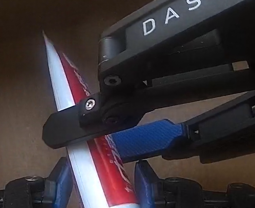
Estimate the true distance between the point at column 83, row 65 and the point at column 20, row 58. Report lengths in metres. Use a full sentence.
The vector from the point at column 83, row 65 to the point at column 20, row 58 has a length of 0.050 meters.
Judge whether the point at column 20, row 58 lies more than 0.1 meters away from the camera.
yes
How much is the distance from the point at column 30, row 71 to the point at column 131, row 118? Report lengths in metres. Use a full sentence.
The actual distance between the point at column 30, row 71 and the point at column 131, row 118 is close to 0.128 meters.
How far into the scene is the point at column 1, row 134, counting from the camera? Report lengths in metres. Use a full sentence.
The camera depth at the point at column 1, row 134 is 0.205 meters.
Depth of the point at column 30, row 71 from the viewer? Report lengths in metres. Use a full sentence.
From the look of it, the point at column 30, row 71 is 0.217 meters from the camera.
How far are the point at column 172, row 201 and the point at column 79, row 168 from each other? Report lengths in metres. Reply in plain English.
Straight-line distance, the point at column 172, row 201 to the point at column 79, row 168: 0.045 meters.
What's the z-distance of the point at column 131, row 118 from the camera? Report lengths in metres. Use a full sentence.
Seen from the camera, the point at column 131, row 118 lies at a depth of 0.118 meters.
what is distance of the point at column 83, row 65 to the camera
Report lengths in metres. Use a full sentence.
Along the camera's viewing axis, the point at column 83, row 65 is 0.222 meters out.
